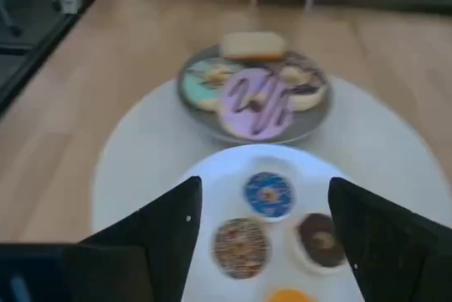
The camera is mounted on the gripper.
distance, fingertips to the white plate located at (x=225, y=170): 16 centimetres
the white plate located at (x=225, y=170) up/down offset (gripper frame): down by 6 centimetres
